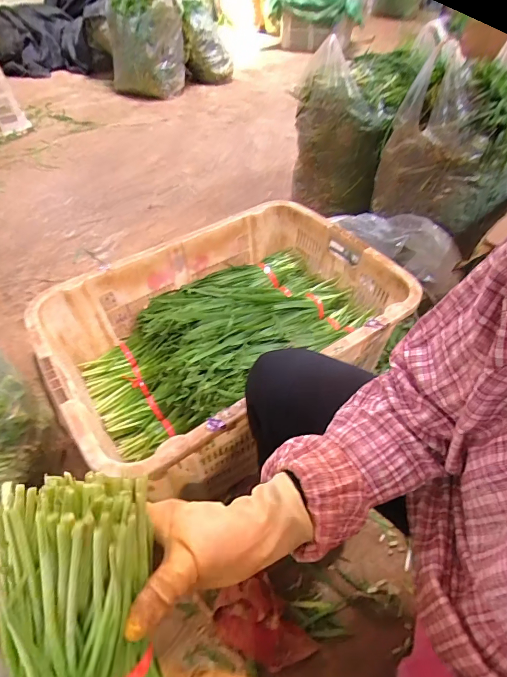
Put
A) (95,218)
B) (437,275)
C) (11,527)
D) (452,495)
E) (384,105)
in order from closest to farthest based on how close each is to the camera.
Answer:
(11,527), (452,495), (437,275), (384,105), (95,218)

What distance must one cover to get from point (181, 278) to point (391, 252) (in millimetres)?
621

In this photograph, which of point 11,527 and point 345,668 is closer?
point 11,527

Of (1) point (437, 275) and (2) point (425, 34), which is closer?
(1) point (437, 275)

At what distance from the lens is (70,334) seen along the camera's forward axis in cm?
80.4

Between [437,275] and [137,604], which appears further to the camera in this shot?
[437,275]

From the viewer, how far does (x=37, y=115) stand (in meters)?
2.221

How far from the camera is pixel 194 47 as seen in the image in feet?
7.626

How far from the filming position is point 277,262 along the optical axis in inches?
37.37

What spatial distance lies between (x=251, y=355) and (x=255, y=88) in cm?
242.5

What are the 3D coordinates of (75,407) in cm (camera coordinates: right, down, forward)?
(-27.5, 10.6, 57.4)

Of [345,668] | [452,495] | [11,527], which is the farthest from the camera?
[345,668]

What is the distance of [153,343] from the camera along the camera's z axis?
83.3cm

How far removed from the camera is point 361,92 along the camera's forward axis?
1.124m

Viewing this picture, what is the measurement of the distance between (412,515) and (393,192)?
0.890 metres

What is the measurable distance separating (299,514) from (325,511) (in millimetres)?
25

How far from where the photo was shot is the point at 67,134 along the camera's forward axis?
2076 mm

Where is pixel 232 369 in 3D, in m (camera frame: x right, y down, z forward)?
(-0.041, 0.059, 0.718)

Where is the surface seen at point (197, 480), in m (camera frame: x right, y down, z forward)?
(-0.103, 0.260, 0.679)

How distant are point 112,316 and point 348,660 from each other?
80.4 centimetres

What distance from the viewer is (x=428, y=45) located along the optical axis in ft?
3.900

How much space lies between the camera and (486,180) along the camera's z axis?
97.6cm

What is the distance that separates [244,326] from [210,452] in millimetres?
264
